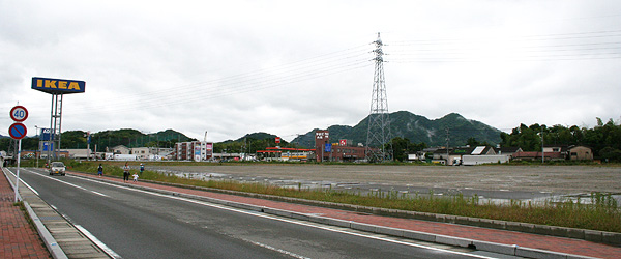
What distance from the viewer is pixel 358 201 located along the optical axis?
13789 millimetres

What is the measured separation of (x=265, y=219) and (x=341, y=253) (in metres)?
4.91

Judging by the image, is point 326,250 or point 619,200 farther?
point 619,200

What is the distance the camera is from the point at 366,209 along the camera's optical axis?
12.6 m

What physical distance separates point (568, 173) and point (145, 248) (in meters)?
44.7

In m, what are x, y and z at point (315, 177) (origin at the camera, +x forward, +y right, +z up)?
(34.41, 0.42, -4.32)

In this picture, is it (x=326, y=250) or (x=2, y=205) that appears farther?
(x=2, y=205)

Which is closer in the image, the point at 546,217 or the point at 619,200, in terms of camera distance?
the point at 546,217

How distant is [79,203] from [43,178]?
25.2 m

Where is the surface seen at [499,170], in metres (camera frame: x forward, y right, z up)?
(52.56, 25.91, -5.61)

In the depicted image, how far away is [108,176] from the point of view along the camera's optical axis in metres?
38.5

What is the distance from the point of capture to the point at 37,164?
3113 inches

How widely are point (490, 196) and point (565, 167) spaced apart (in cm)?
5610

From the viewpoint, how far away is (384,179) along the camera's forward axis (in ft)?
102

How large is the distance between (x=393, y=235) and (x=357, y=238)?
3.32 ft

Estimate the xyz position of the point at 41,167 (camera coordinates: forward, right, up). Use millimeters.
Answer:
(77000, -53974, -7592)

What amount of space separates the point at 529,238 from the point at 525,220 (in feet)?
4.06

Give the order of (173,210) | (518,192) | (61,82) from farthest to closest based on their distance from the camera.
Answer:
(61,82) > (518,192) > (173,210)

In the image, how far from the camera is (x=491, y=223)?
31.7 feet

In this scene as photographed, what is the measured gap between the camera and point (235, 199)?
16578 millimetres

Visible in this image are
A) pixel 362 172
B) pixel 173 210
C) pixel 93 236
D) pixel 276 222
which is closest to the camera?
pixel 93 236

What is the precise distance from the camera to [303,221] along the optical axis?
11539 mm

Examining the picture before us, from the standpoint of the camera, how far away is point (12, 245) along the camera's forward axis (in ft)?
24.3
